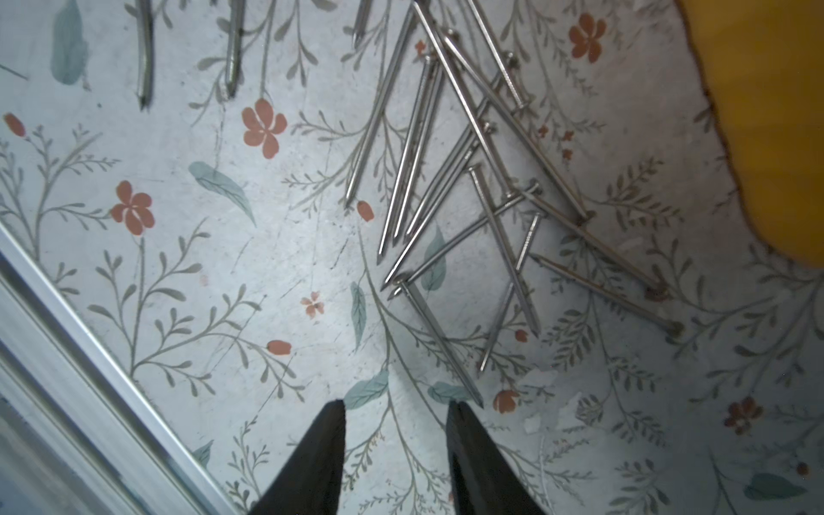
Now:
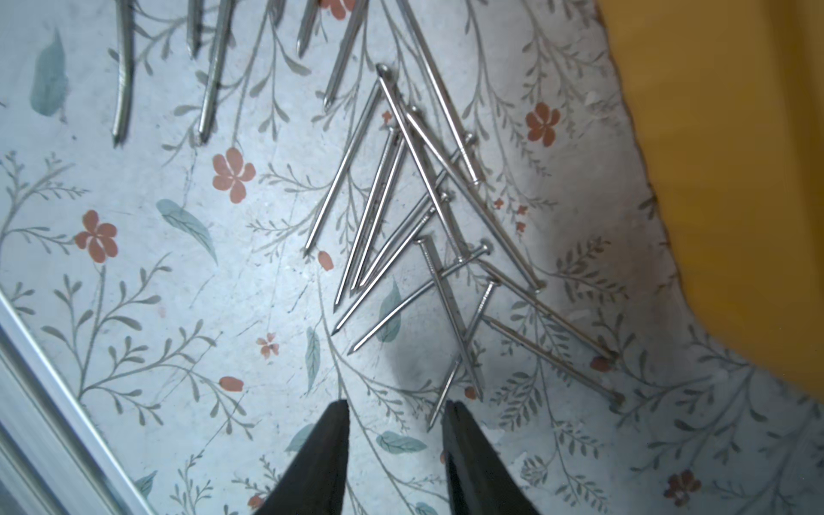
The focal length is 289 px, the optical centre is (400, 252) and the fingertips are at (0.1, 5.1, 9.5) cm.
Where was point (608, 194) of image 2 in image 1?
[660, 109]
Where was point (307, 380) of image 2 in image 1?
[354, 337]
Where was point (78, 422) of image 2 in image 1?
[133, 398]
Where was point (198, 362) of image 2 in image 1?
[244, 328]
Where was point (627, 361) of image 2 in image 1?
[683, 288]
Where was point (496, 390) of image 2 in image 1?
[548, 330]
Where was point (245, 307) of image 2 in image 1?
[287, 268]
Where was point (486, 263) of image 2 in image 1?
[534, 198]
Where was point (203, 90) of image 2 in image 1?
[226, 39]
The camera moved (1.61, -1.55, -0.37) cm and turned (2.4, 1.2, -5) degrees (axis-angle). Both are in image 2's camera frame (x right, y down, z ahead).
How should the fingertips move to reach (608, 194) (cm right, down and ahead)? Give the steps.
Match in image 1: (660, 109)
Lens distortion: small
Corrected for the turn = (660, 109) rotated by (-2.4, -1.2, 5) degrees = (655, 148)
Disparity in x = 655 - 608 = 47 px
Pixels from centre = 655 - 400 = 255 px
Depth = (focal length * move right - pixels from centre * move ahead) / disparity = (289 * 1.61 - 255 * (-0.37)) / 47 = (465.29 - (-94.35)) / 47 = 559.64 / 47 = 11.9 cm
Right of the camera ~ 8.6 cm
Down from the camera ~ -2.2 cm
Offset = (right, down, depth) - fingertips = (8.6, -2.2, 11.9) - (0.1, 5.1, 9.5) = (8.5, -7.3, 2.4) cm
Would closing now pinch that exact spot? no
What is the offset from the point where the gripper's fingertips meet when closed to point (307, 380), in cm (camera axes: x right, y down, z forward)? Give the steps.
Match in image 1: (354, 337)
Lens distortion: small, but non-square pixels can throw off triangulation
Estimated depth ~ 13.3 cm
Right of the camera ~ -4.3 cm
Down from the camera ~ 5.5 cm
Offset = (right, down, depth) - fingertips = (-4.3, 5.5, 13.3) - (0.1, 5.1, 9.5) = (-4.4, 0.4, 3.8) cm
Would closing now pinch that exact spot? no
